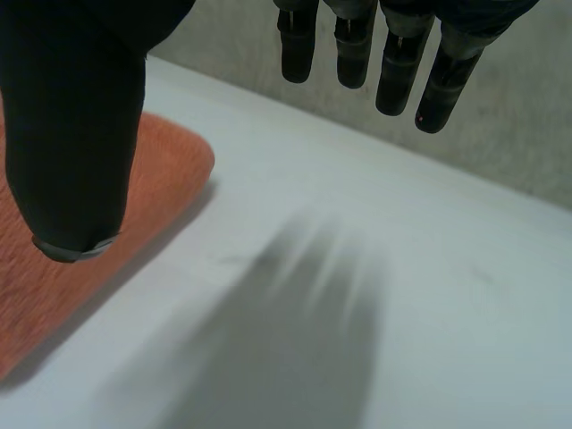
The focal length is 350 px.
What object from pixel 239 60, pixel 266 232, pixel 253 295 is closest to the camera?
pixel 253 295

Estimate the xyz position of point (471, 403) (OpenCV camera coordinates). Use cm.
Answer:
(10.3, 10.5, 19.1)

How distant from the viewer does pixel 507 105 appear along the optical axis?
583mm

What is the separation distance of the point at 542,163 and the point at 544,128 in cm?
5.9

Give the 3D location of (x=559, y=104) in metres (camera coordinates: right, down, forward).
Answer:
(0.441, -0.172, 0.557)

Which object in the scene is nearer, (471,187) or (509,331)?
(509,331)

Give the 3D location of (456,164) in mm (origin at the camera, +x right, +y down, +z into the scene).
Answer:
(319, -88, 645)

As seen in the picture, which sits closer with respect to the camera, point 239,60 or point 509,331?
point 509,331

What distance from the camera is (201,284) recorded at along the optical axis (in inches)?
8.31

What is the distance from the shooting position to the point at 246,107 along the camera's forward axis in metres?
0.591

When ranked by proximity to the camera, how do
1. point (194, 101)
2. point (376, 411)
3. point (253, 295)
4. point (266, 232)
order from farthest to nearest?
point (194, 101)
point (266, 232)
point (253, 295)
point (376, 411)

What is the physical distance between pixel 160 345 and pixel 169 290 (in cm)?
3.7

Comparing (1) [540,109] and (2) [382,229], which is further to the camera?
(1) [540,109]

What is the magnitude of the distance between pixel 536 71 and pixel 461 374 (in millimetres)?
554

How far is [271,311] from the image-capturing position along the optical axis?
20.8 centimetres

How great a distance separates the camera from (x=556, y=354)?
24.7 centimetres

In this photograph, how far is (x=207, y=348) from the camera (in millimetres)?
175

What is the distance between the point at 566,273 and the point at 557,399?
208mm

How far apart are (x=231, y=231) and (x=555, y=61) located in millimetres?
587

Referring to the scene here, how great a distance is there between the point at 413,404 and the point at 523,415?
69 mm

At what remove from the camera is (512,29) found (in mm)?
542

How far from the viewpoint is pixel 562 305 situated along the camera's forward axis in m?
0.308

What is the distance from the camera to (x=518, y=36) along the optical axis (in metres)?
0.543
